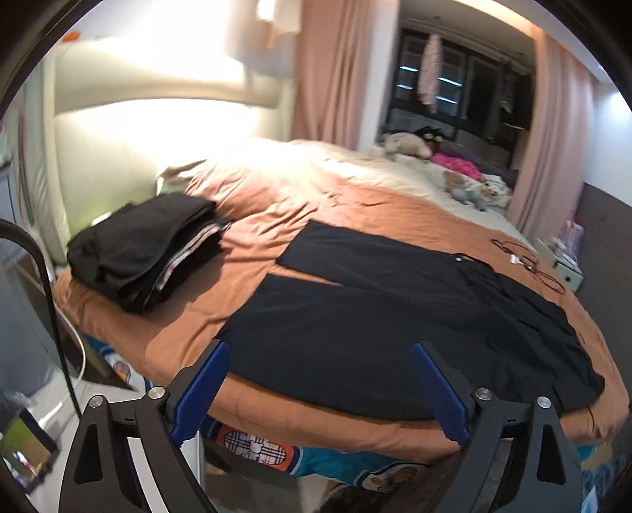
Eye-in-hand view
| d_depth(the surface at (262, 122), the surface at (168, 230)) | 962 mm. |
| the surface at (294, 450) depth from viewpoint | 362 mm. |
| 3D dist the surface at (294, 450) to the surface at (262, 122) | 1581 mm. |
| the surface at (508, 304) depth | 473 mm. |
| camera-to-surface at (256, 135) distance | 1254 mm. |
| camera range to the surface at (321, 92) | 1367 mm. |
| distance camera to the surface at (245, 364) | 283 mm. |
